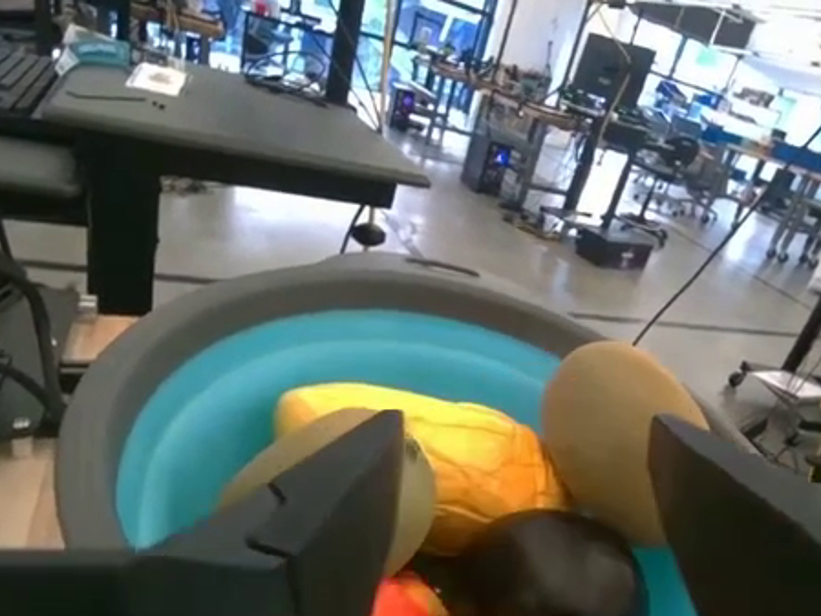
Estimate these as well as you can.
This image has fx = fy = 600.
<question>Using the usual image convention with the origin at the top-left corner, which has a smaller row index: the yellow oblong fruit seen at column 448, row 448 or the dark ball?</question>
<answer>the yellow oblong fruit</answer>
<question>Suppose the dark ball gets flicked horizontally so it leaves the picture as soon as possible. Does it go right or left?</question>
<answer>right</answer>
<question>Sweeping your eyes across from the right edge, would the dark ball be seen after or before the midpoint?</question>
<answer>before</answer>
